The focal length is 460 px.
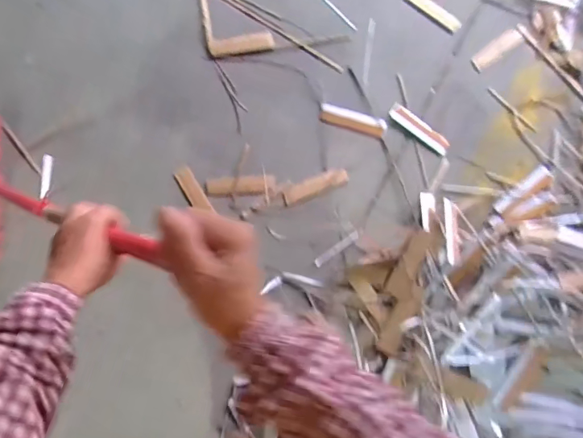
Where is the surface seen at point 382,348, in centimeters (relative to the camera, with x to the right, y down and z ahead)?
(21.4, 30.6, 108.6)

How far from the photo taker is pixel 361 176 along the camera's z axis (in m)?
1.192

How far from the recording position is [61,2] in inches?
48.55

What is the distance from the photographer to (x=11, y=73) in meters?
1.189

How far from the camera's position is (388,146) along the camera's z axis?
3.964ft

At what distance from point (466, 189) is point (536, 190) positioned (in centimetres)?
18.4

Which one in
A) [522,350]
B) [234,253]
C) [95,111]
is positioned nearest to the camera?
[234,253]

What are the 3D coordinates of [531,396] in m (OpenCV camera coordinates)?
(0.551, 0.407, 1.052)

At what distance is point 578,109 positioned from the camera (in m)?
1.270

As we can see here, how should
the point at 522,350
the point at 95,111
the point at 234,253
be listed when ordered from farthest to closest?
the point at 95,111 > the point at 522,350 > the point at 234,253

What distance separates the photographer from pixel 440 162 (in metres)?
1.215

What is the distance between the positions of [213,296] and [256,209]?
85.7 centimetres

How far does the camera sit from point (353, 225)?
1173mm

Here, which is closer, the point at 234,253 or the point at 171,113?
the point at 234,253

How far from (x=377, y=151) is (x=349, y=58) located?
0.887 ft

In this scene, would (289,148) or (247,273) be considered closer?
(247,273)

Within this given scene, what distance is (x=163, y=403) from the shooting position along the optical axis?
1.085 meters

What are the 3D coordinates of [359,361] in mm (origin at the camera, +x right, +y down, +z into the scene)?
(161, 337, 1087)

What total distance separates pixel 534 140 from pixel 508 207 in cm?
22.7

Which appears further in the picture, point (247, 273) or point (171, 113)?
point (171, 113)

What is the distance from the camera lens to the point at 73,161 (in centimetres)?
115.4

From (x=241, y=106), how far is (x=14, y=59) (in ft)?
1.966

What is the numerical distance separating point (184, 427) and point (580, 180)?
1.158 metres
